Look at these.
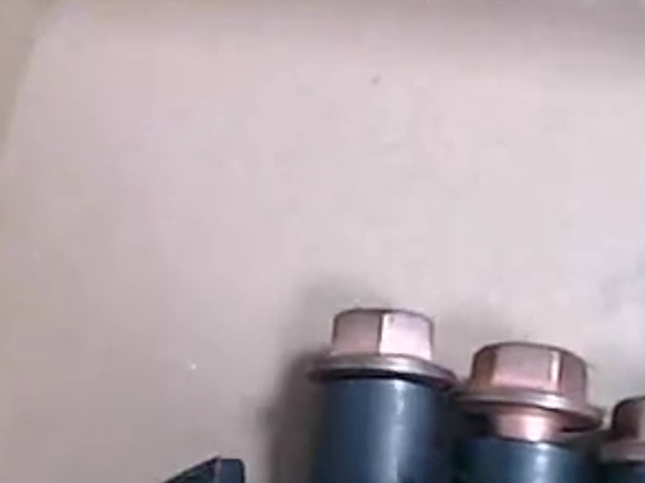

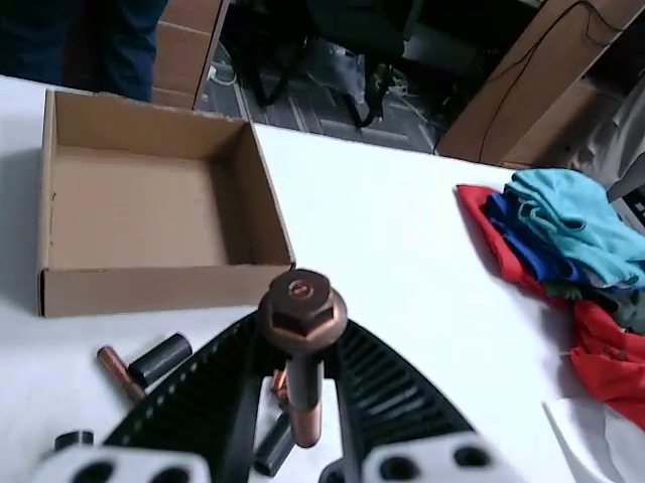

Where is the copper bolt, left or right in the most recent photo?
left
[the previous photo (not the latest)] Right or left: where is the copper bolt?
right
